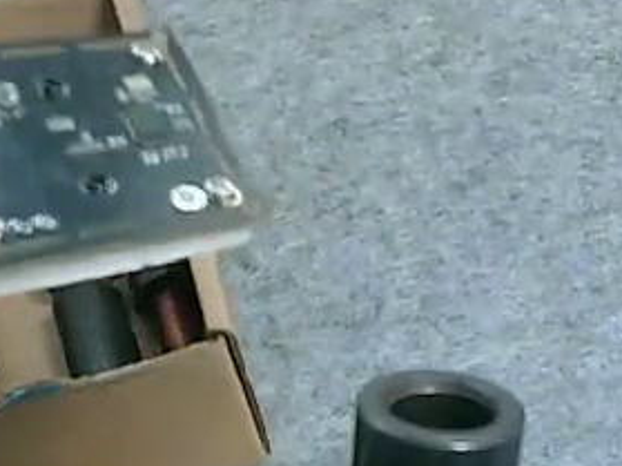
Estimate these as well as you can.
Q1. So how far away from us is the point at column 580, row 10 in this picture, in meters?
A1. 0.368m.

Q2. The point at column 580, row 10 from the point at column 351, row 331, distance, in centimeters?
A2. 16.6cm.

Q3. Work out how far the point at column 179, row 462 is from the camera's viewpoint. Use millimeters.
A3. 245mm.

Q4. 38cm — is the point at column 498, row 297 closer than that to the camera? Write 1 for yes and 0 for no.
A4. 1

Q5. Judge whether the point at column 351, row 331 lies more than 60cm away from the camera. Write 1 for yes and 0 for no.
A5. 0

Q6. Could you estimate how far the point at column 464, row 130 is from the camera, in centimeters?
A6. 33.1cm.

